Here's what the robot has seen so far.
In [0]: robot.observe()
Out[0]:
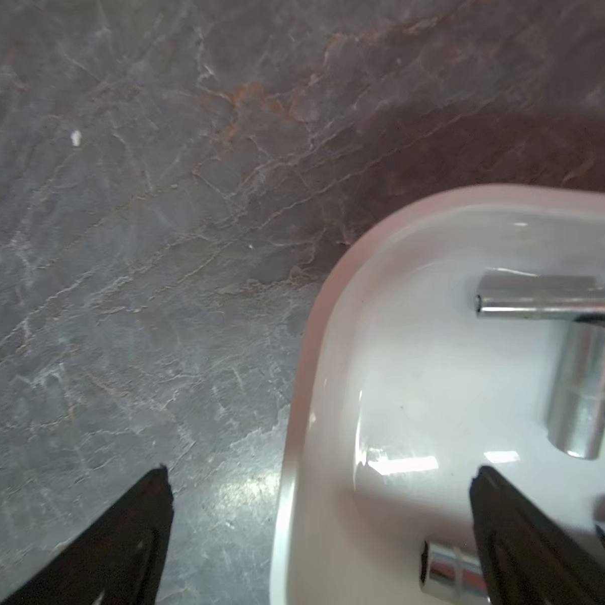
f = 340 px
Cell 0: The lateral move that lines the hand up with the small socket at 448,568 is 6.1 cm right.
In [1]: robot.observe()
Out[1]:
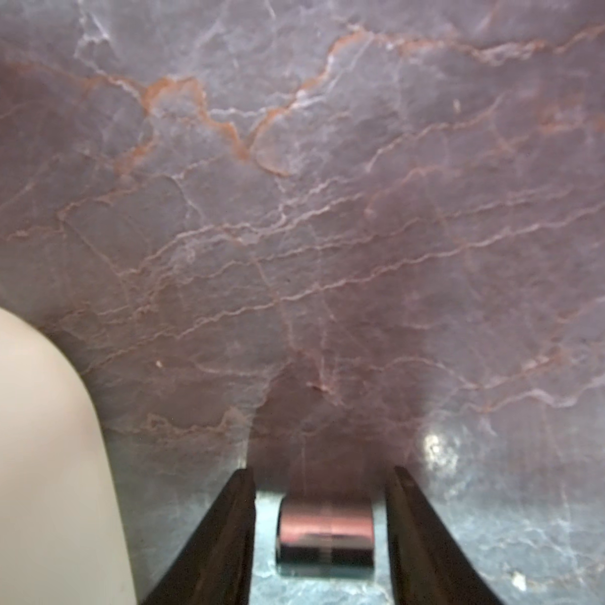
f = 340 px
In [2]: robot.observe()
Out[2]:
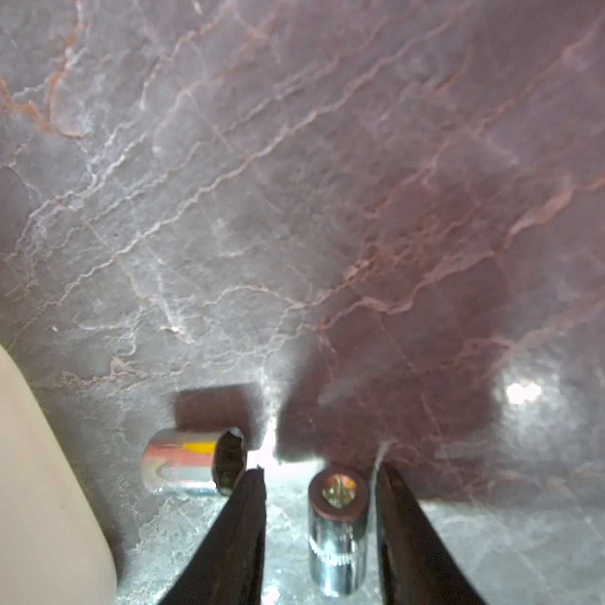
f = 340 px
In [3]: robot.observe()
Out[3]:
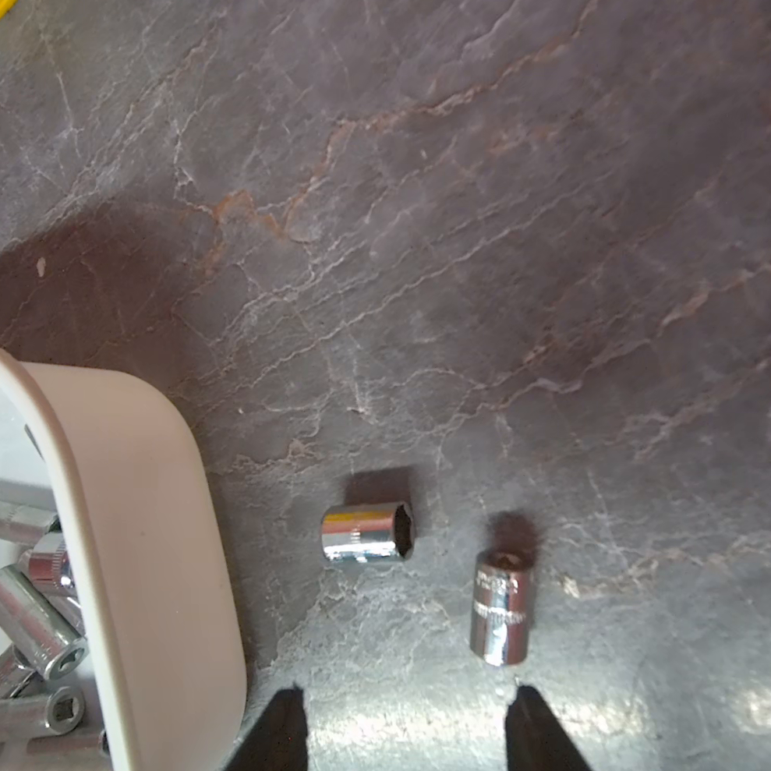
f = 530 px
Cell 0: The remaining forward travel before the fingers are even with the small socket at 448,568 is 2.7 cm.
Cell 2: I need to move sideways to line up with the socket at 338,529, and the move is 0.5 cm right.
